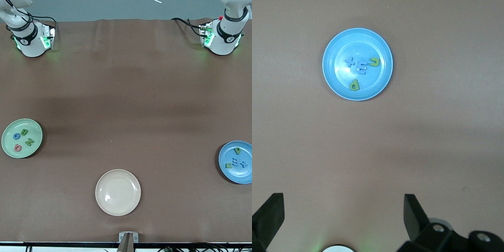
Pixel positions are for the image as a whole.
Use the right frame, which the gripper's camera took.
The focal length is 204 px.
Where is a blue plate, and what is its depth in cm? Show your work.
Location: (371, 85)
Endpoints: (357, 28), (357, 100)
Size in the image = 100 - 28 = 72 px
True size ≈ 20.0 cm
Distance = focal length × true size / size in the image = 204 × 20.0 / 72 = 56.7 cm
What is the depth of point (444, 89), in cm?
60.2
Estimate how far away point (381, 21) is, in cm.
57.5
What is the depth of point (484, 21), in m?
0.57
